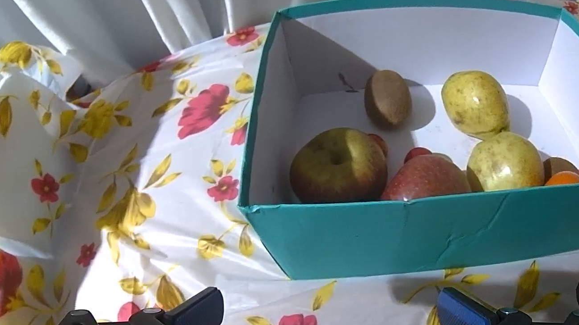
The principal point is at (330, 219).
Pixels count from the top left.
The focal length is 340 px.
<question>Hey, could you tell me where the kiwi sits relative to the gripper camera? Give me x, y, z in mm, with the axes defined as x right, y down, z forward.</question>
<answer>(52, -96, 277)</answer>
